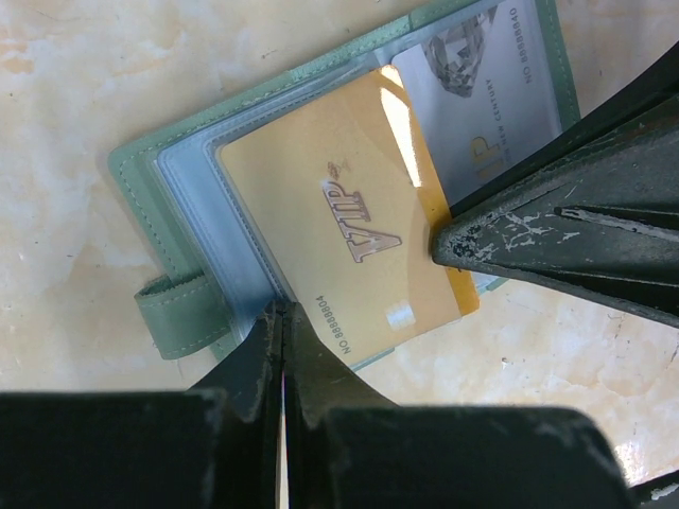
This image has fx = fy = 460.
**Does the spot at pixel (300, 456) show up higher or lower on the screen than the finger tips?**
Lower.

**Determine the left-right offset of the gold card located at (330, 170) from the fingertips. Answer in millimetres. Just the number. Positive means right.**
14

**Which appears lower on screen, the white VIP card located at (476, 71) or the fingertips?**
The fingertips.

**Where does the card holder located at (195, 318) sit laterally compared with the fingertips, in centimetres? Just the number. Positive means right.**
-2.7

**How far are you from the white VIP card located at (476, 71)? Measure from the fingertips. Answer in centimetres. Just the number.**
10.3

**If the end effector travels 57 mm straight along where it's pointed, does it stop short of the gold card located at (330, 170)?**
No.

